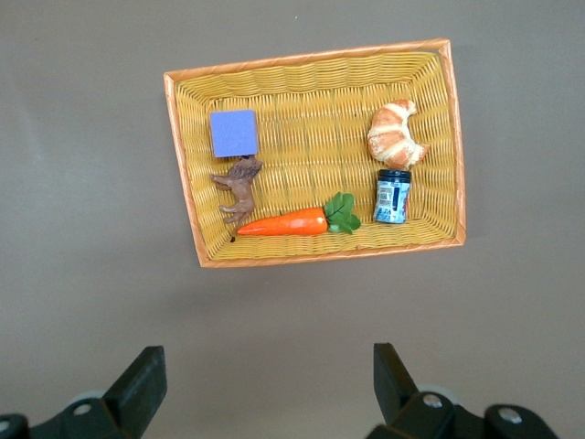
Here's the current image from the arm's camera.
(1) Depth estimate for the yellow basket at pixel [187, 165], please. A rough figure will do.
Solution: 20 inches.
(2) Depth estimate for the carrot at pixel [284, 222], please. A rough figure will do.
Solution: 21 inches.
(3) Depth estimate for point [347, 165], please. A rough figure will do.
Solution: 22 inches.
